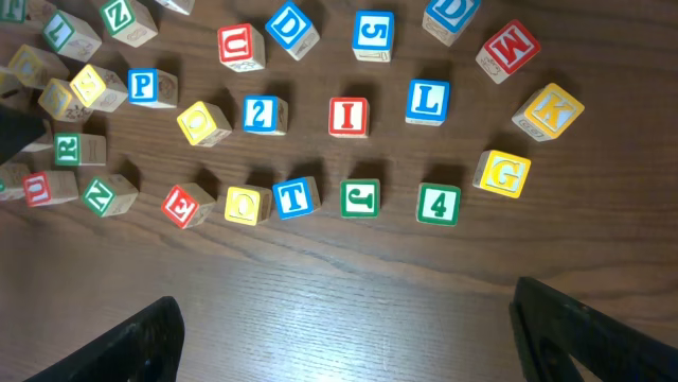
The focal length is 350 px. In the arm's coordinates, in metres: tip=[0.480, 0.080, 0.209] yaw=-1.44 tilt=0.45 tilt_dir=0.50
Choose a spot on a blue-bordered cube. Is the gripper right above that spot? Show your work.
Blue-bordered cube: at (375, 21)
Going straight down, the gripper lands at: (379, 226)
Gap right in the picture ≈ -0.002 m
Gap up in the picture ≈ 0.165 m
Picture right, in the arm's axes = (cos(yaw), sin(yaw)) = (cos(-1.44), sin(-1.44)) = (0.130, -0.991)
Picture up, in the arm's axes = (-sin(yaw), cos(yaw)) = (0.991, 0.130)
Move = gap right · picture right + gap up · picture up = -0.002 · (0.130, -0.991) + 0.165 · (0.991, 0.130) = (0.163, 0.023) m
Target = tip + move = (0.480, 0.080) + (0.163, 0.023) = (0.643, 0.103) m
Length of the move = √(0.163² + 0.023²) = 0.165 m
Lined up (within 0.02 m)? 0.165 ≥ 0.02, so no
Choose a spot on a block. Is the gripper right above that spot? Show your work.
Block: at (552, 109)
Going straight down, the gripper lands at: (379, 226)
Gap right in the picture ≈ 0.127 m
Gap up in the picture ≈ 0.093 m
Picture right, in the arm's axes = (cos(yaw), sin(yaw)) = (cos(-1.44), sin(-1.44)) = (0.130, -0.991)
Picture up, in the arm's axes = (-sin(yaw), cos(yaw)) = (0.991, 0.130)
Move = gap right · picture right + gap up · picture up = 0.127 · (0.130, -0.991) + 0.093 · (0.991, 0.130) = (0.109, -0.114) m
Target = tip + move = (0.480, 0.080) + (0.109, -0.114) = (0.589, -0.034) m
Length of the move = √(0.109² + (-0.114)²) = 0.158 m
Lined up (within 0.02 m)? 0.158 ≥ 0.02, so no
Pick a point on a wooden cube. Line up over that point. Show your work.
Wooden cube: at (203, 122)
Going straight down, the gripper lands at: (379, 226)
Gap right in the picture ≈ -0.150 m
Gap up in the picture ≈ 0.091 m
Picture right, in the arm's axes = (cos(yaw), sin(yaw)) = (cos(-1.44), sin(-1.44)) = (0.130, -0.991)
Picture up, in the arm's axes = (-sin(yaw), cos(yaw)) = (0.991, 0.130)
Move = gap right · picture right + gap up · picture up = -0.150 · (0.130, -0.991) + 0.091 · (0.991, 0.130) = (0.071, 0.160) m
Target = tip + move = (0.480, 0.080) + (0.071, 0.160) = (0.551, 0.240) m
Length of the move = √(0.071² + 0.160²) = 0.175 m
Lined up before moving (within 0.02 m)? 0.175 ≥ 0.02, so no
